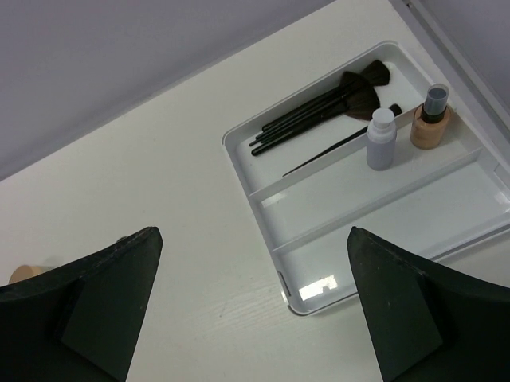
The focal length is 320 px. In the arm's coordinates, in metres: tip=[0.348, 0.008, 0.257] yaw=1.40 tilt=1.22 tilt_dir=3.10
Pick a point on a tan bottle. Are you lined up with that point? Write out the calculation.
Tan bottle: pixel (433, 115)
Going straight down, the gripper lands at: (328, 275)
Gap right in the picture ≈ 0.128 m
Gap up in the picture ≈ 0.151 m
Picture right, in the arm's axes = (cos(yaw), sin(yaw)) = (cos(1.40), sin(1.40)) = (0.170, 0.985)
Picture up, in the arm's axes = (-sin(yaw), cos(yaw)) = (-0.985, 0.170)
Move = gap right × picture right + gap up × picture up = 0.128 × (0.170, 0.985) + 0.151 × (-0.985, 0.170) = (-0.127, 0.152) m
New position = tip + move = (0.348, 0.008) + (-0.127, 0.152) = (0.221, 0.160) m
Length of the move = √((-0.127)² + 0.152²) = 0.198 m
Lined up (within 0.02 m)? 0.198 ≥ 0.02, so no
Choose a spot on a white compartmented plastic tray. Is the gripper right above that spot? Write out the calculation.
White compartmented plastic tray: pixel (441, 198)
Going straight down, the gripper lands at: (328, 275)
Gap right in the picture ≈ 0.134 m
Gap up in the picture ≈ 0.081 m
Picture right, in the arm's axes = (cos(yaw), sin(yaw)) = (cos(1.40), sin(1.40)) = (0.170, 0.985)
Picture up, in the arm's axes = (-sin(yaw), cos(yaw)) = (-0.985, 0.170)
Move = gap right × picture right + gap up × picture up = 0.134 × (0.170, 0.985) + 0.081 × (-0.985, 0.170) = (-0.057, 0.146) m
New position = tip + move = (0.348, 0.008) + (-0.057, 0.146) = (0.291, 0.154) m
Length of the move = √((-0.057)² + 0.146²) = 0.157 m
Lined up (within 0.02 m)? 0.157 ≥ 0.02, so no
